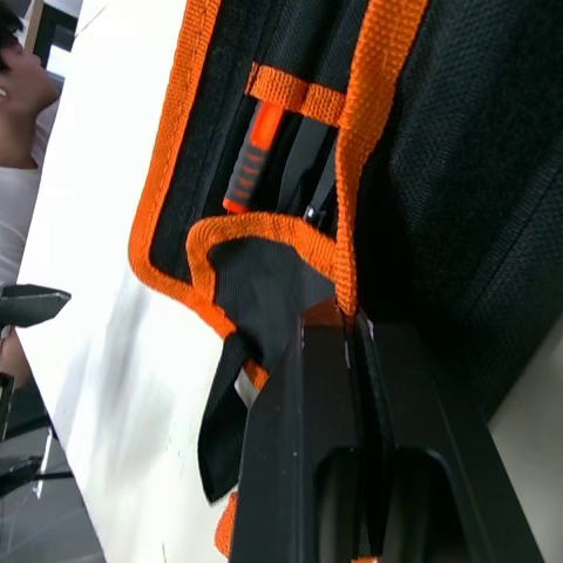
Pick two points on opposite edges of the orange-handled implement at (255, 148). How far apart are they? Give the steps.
True size: about 3.4 cm
Endpoints: (233, 213), (271, 105)
Apparent size = sqrt((271 - 233)^2 + (213 - 105)^2) = 114 px
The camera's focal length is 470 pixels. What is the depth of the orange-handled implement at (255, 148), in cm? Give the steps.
Distance from the camera = focal length * true size / apparent size = 470 * 3.4 / 114 = 14.0 cm
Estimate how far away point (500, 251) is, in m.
0.084
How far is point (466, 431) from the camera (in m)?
0.062
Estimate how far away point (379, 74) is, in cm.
8.9
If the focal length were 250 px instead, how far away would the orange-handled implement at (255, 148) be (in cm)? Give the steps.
Distance from the camera = focal length * true size / apparent size = 250 * 3.4 / 114 = 7.5 cm
